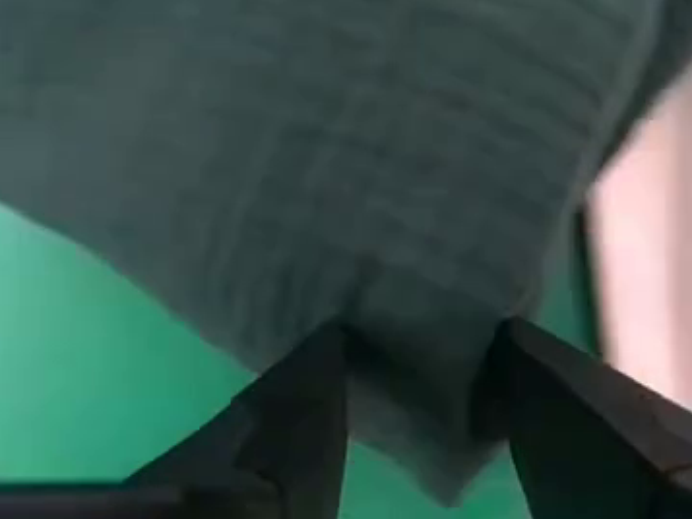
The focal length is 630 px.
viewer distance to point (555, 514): 8.1 cm
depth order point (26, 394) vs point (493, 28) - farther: point (26, 394)
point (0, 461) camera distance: 18.3 cm
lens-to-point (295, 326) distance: 13.0 cm
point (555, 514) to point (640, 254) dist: 8.7 cm
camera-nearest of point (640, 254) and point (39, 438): point (640, 254)
